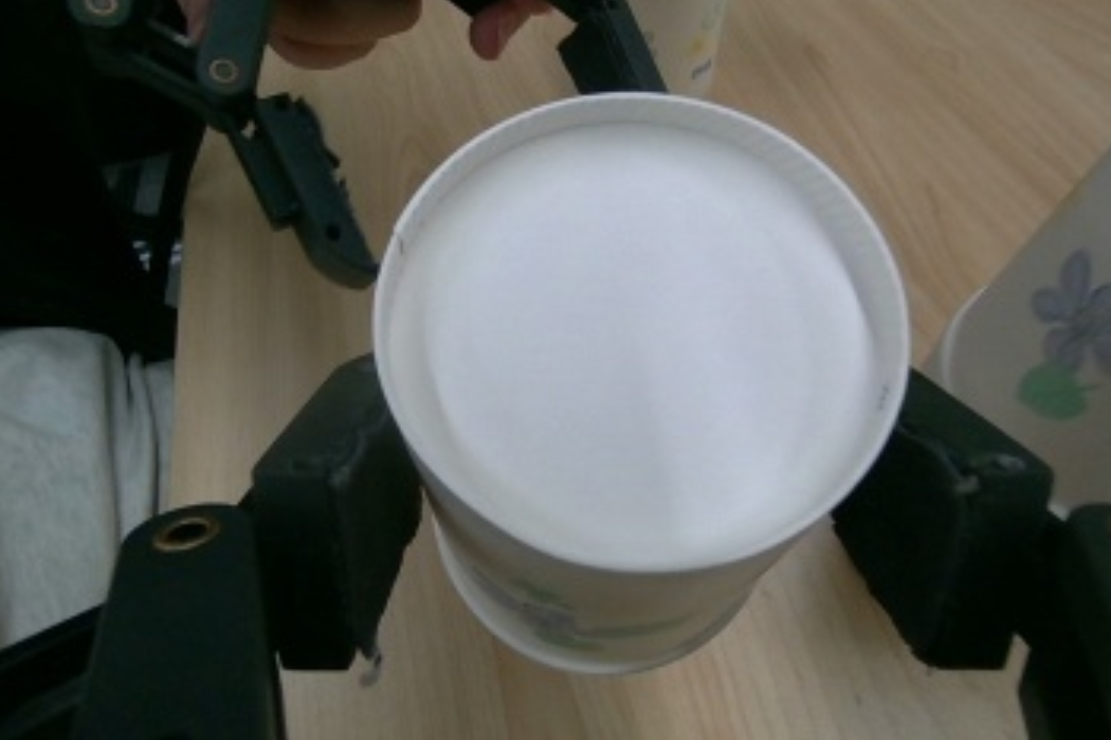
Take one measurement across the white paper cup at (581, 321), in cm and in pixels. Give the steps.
Real size ≈ 5.7 cm
Edge pixels: (434, 174), (796, 536)
Apparent size = √((796 - 434)² + (536 - 174)²) = 512 px
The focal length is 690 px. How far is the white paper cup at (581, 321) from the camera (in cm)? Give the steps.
Depth = focal length · real size / apparent size = 690 · 5.7 / 512 = 7.7 cm
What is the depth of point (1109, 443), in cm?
12.1
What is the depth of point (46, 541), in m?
0.24
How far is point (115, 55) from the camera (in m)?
0.14
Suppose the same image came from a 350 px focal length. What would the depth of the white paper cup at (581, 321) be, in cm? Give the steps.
Depth = focal length · real size / apparent size = 350 · 5.7 / 512 = 3.9 cm
